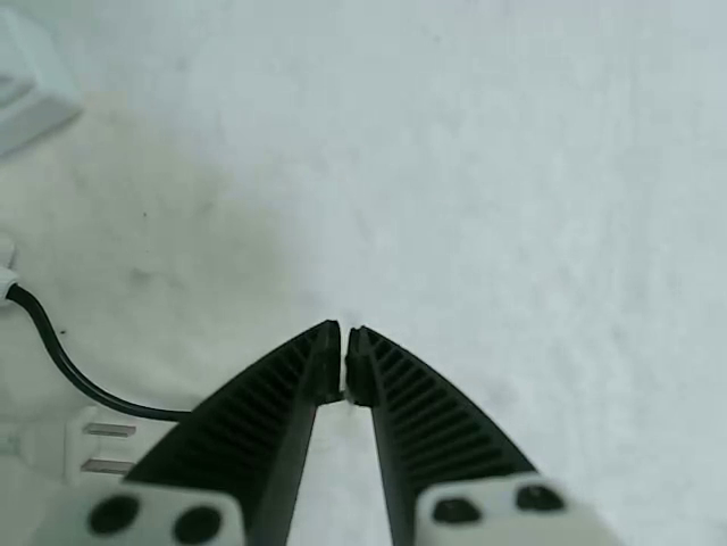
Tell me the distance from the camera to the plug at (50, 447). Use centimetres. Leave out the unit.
16.3
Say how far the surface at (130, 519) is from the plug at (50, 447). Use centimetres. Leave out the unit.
11.6
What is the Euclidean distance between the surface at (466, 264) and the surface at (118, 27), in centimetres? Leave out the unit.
13.1
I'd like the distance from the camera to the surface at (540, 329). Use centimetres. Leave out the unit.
16.8
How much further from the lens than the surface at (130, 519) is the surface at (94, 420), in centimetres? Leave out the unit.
9.9
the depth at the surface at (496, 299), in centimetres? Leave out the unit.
16.7
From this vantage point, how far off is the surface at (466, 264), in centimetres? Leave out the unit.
16.6
